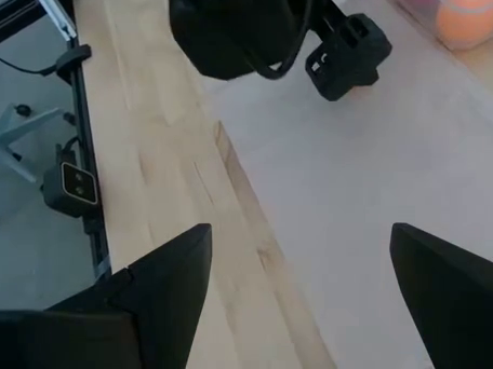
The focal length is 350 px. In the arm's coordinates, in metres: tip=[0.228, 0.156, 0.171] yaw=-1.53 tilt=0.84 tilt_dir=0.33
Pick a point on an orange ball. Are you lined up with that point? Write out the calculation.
Orange ball: pixel (465, 27)
Spot straight below the gripper: (362, 299)
Offset right in the image ≈ 0.116 m
Offset up in the image ≈ 0.226 m
Image right, in the arm's axes = (cos(yaw), sin(yaw)) = (cos(-1.53), sin(-1.53)) = (0.041, -0.999)
Image up, in the arm's axes = (-sin(yaw), cos(yaw)) = (0.999, 0.041)
Move = offset right * image right + offset up * image up = 0.116 * (0.041, -0.999) + 0.226 * (0.999, 0.041) = (0.231, -0.107) m
Target = tip + move = (0.228, 0.156) + (0.231, -0.107) = (0.459, 0.049) m
Distance to move = sqrt(0.231^2 + (-0.107)^2) = 0.255 m
Lined up (within 0.02 m)? 0.255 >= 0.02, so no
